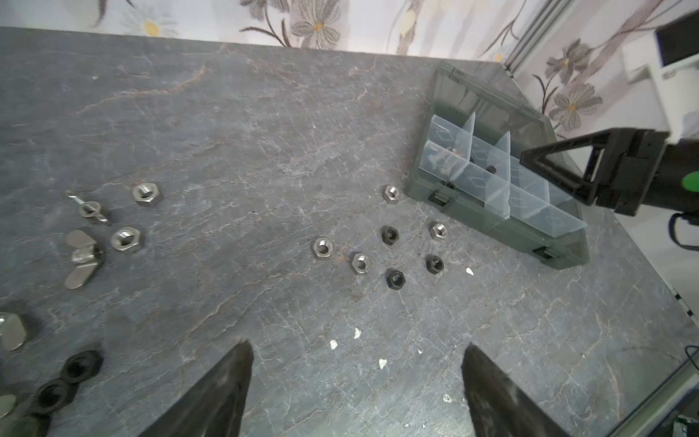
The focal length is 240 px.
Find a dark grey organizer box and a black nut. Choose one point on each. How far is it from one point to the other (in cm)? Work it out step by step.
Dark grey organizer box: at (464, 96), depth: about 56.4 cm
Black nut: at (81, 367), depth: about 21.1 cm
Gap across the image: about 61.8 cm
Depth gap = 56.4 - 21.1 = 35.3 cm
Straight-line distance = sqrt(gap across the image^2 + depth gap^2) = sqrt(61.8^2 + 35.3^2) = 71.2 cm
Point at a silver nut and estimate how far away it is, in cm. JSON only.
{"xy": [127, 239], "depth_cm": 26.2}
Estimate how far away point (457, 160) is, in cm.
37.9
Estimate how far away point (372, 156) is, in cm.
40.9
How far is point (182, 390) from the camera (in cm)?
22.3
